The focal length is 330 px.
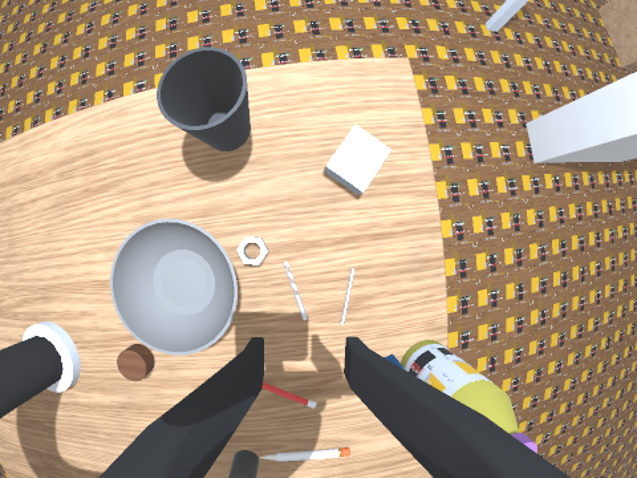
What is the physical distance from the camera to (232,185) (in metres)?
0.315

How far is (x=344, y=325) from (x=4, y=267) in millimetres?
439

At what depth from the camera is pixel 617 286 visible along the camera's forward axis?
135.6cm

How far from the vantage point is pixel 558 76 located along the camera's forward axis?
1.303 metres

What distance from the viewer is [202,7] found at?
45.66 inches

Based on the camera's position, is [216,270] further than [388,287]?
No

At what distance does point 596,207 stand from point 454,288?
3.293 ft

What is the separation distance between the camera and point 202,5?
3.804 ft

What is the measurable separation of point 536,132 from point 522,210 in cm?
36.2

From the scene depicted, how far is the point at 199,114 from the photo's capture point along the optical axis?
285mm

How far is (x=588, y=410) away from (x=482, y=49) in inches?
82.99

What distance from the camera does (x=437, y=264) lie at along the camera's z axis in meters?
0.333

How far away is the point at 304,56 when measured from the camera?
1.200m

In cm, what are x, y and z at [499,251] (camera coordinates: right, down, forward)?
(77.9, 5.3, 127.7)

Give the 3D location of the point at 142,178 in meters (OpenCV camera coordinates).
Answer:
(-0.183, -0.064, 0.307)

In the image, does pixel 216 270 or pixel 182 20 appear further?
pixel 182 20

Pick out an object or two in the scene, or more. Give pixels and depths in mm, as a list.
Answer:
- block (357,159): 300 mm
- cup (207,97): 276 mm
- pencil (289,396): 316 mm
- nut (246,256): 305 mm
- bottle (462,384): 226 mm
- bowl (174,287): 308 mm

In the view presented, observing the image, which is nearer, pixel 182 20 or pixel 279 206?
pixel 279 206
